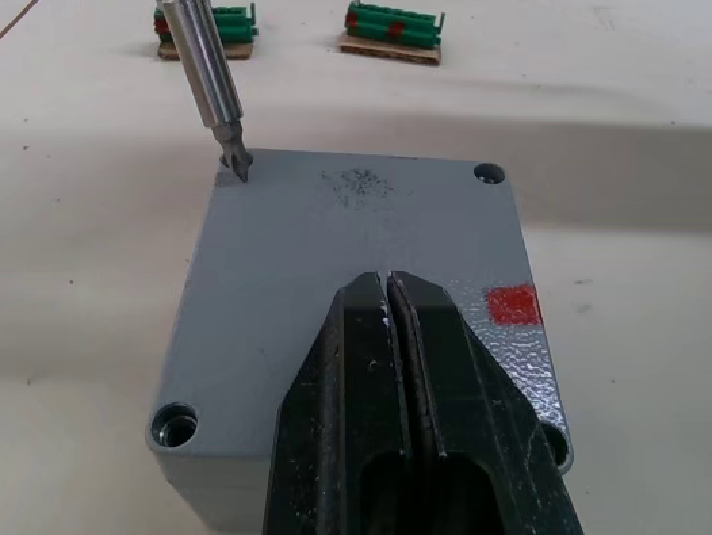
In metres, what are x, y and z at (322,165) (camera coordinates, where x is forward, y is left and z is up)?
(0.129, 0.008, 0.025)

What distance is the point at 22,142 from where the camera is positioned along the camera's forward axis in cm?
19.9

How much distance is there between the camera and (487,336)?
103mm

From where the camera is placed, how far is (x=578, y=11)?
305 mm

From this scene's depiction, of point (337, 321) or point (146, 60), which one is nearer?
point (337, 321)

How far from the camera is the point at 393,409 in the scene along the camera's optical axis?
0.209ft

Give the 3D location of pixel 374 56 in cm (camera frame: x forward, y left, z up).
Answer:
(25.8, -0.9, 10.4)

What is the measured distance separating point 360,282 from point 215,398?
3.2 cm

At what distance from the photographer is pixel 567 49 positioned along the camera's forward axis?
27.8 centimetres

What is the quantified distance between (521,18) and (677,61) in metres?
0.084

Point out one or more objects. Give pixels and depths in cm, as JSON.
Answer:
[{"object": "lid", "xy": [347, 234], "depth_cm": 11.7}]

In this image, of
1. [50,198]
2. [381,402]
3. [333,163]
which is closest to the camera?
[381,402]

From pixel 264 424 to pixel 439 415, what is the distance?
0.038 m

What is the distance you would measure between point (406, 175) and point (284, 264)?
1.55 inches

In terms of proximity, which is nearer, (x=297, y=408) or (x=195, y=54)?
(x=297, y=408)

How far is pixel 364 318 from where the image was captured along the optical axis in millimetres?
81

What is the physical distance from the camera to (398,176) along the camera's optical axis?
0.129 meters

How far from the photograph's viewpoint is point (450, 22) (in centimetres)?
28.4
